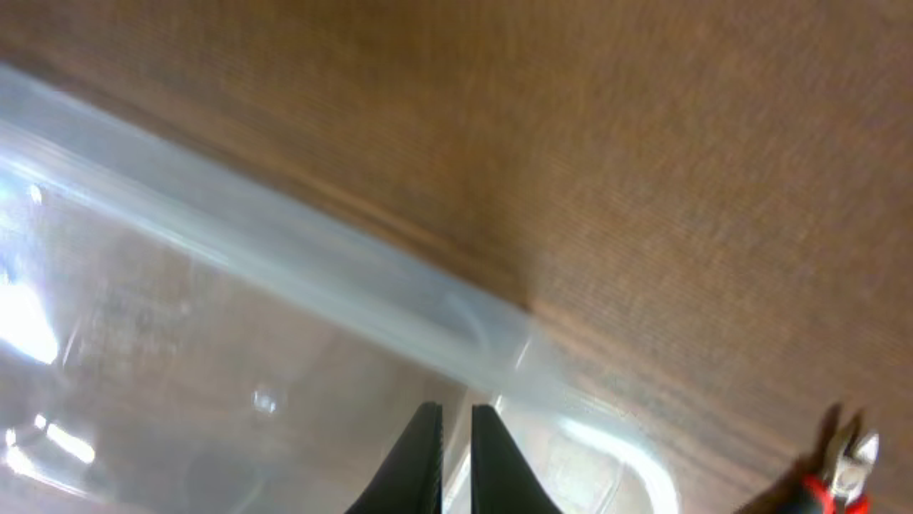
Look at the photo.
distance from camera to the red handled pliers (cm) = 19
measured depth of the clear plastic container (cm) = 19
